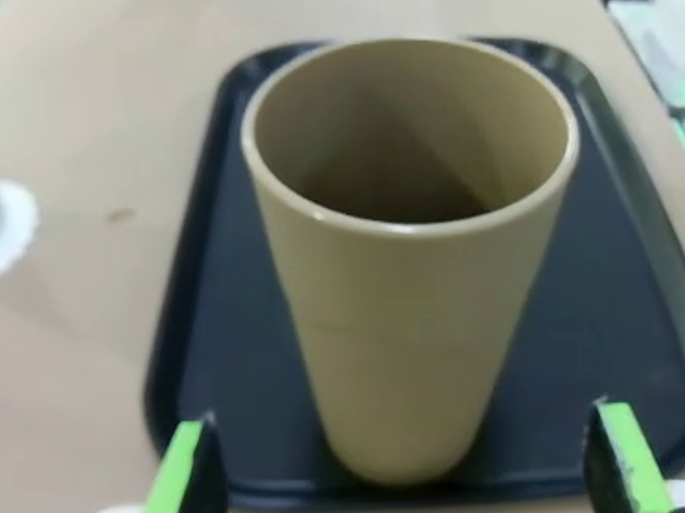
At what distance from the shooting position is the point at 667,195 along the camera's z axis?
36.7 centimetres

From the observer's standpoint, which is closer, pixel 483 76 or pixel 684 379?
pixel 483 76

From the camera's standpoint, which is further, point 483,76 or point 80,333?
point 80,333

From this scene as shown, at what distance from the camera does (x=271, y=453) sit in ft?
0.899

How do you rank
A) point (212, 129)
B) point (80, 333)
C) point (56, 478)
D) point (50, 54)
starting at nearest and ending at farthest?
point (56, 478) < point (80, 333) < point (212, 129) < point (50, 54)

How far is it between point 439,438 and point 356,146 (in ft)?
0.342

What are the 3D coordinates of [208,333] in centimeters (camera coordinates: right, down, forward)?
(-6.4, 3.7, 31.7)

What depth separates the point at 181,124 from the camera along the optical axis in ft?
1.422

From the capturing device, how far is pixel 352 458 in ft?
0.839

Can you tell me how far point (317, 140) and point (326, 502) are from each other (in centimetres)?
14.0

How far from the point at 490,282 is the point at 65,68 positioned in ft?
1.489

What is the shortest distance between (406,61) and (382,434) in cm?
12.2

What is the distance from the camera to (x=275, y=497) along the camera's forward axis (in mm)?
257

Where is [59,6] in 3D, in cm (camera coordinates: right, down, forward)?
(-27.4, -23.8, 57.7)

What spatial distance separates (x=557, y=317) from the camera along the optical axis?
0.314 metres

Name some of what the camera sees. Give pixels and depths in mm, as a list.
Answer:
- cup (411, 245): 141 mm

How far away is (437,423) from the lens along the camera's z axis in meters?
0.216

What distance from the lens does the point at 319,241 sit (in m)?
0.150
